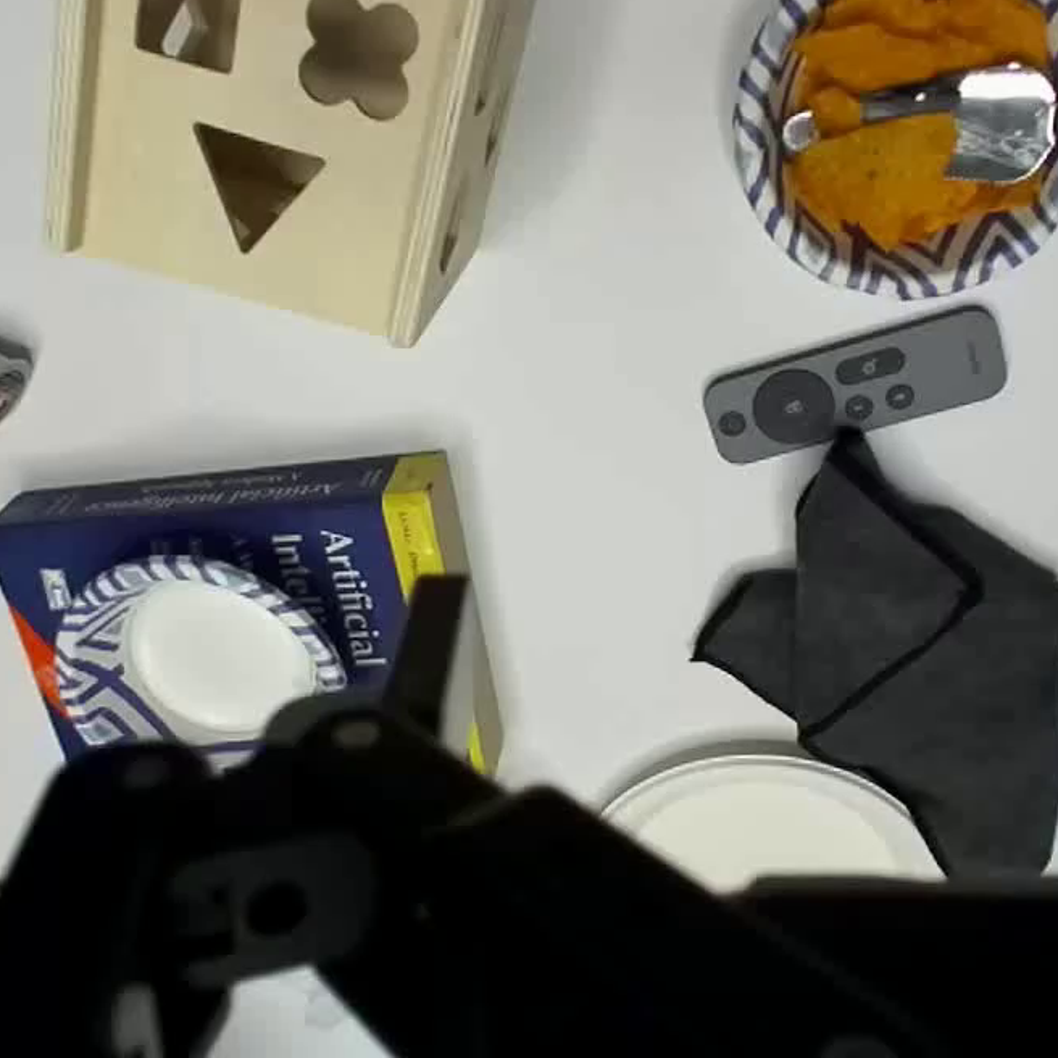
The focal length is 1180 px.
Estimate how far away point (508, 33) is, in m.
0.459
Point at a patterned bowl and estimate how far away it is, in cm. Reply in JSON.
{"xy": [926, 270], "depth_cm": 50.8}
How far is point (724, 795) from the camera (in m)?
0.676
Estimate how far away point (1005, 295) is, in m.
0.540
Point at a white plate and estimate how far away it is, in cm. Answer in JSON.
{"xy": [747, 818], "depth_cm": 68.2}
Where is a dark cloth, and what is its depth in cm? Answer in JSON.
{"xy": [897, 641], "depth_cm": 58.9}
